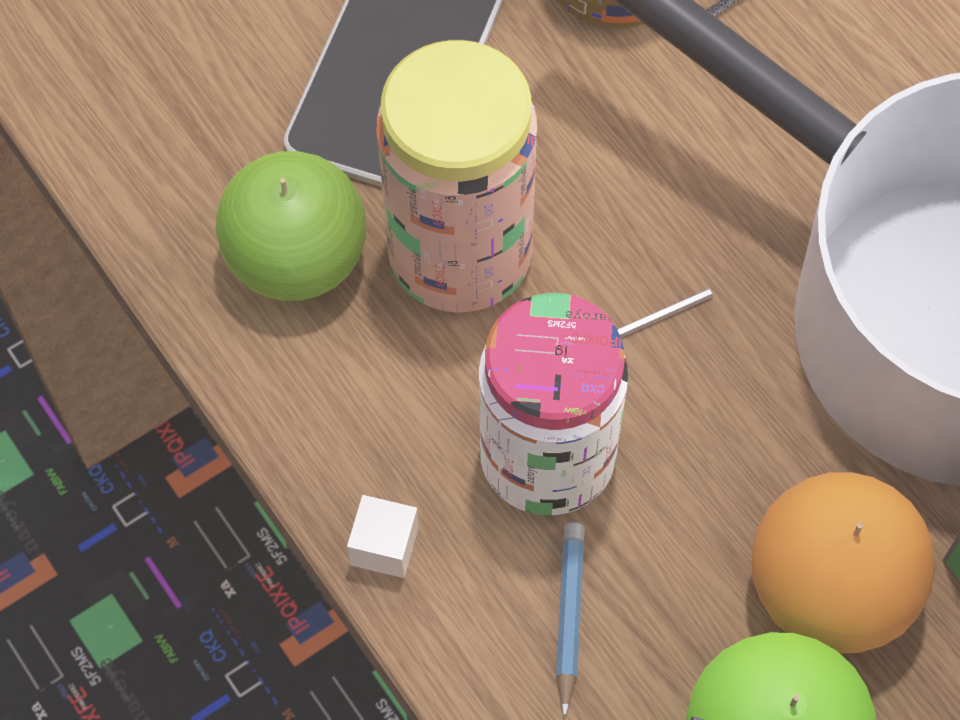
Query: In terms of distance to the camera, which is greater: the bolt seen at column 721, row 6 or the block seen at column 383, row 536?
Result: The bolt.
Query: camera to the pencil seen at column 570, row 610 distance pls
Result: I'd estimate 35.6 inches.
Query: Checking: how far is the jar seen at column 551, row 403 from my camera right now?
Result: Its depth is about 32.8 inches.
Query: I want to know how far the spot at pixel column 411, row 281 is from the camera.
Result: Approximately 37.8 inches.
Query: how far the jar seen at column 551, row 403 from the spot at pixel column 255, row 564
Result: That's roughly 41.2 inches.
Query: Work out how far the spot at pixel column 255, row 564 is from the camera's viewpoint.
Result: Somewhere near 72.5 inches.
